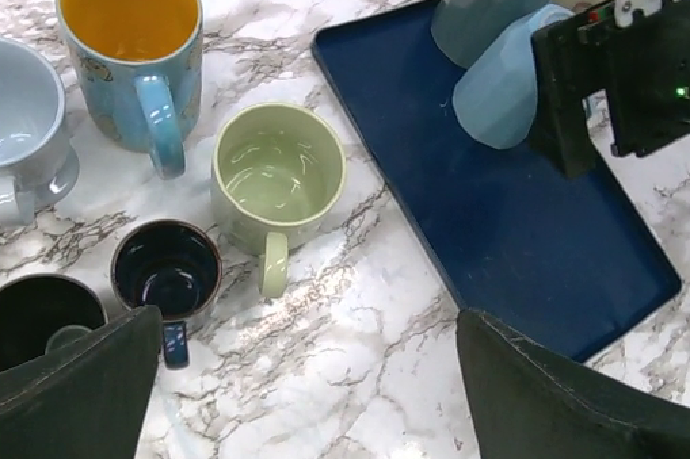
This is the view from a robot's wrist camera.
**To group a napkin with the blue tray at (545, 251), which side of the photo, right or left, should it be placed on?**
Right.

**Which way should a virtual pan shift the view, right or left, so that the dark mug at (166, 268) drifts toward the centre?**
Left.

